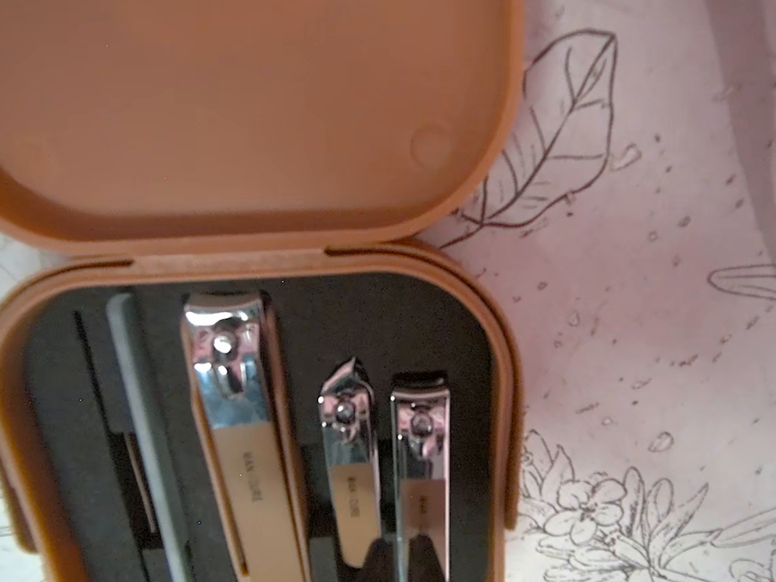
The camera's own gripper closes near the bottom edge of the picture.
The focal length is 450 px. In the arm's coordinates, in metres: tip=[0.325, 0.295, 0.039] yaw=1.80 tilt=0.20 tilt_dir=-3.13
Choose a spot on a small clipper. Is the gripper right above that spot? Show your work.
Small clipper: at (421, 473)
Where the gripper would land: (401, 530)
Error right in the image ≈ 0.003 m
Error up in the image ≈ 0.015 m
Image right, in the arm's axes = (cos(yaw), sin(yaw)) = (cos(1.80), sin(1.80)) = (-0.227, 0.974)
Image up, in the arm's axes = (-sin(yaw), cos(yaw)) = (-0.974, -0.227)
Move = error right × image right + error up × image up = 0.003 × (-0.227, 0.974) + 0.015 × (-0.974, -0.227) = (-0.015, 0.000) m
New position = tip + move = (0.325, 0.295) + (-0.015, 0.000) = (0.310, 0.295) m
Distance to move = √((-0.015)² + 0.000²) = 0.015 m
Lined up (within 0.02 m)? 0.015 < 0.02, so yes
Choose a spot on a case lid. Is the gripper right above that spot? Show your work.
Case lid: at (185, 54)
Where the gripper would land: (401, 530)
Error right in the image ≈ -0.043 m
Error up in the image ≈ 0.094 m
Image right, in the arm's axes = (cos(yaw), sin(yaw)) = (cos(1.80), sin(1.80)) = (-0.227, 0.974)
Image up, in the arm's axes = (-sin(yaw), cos(yaw)) = (-0.974, -0.227)
Move = error right × image right + error up × image up = -0.043 × (-0.227, 0.974) + 0.094 × (-0.974, -0.227) = (-0.082, -0.063) m
New position = tip + move = (0.325, 0.295) + (-0.082, -0.063) = (0.243, 0.232) m
Distance to move = √((-0.082)² + (-0.063)²) = 0.103 m
Lined up (within 0.02 m)? 0.103 ≥ 0.02, so no
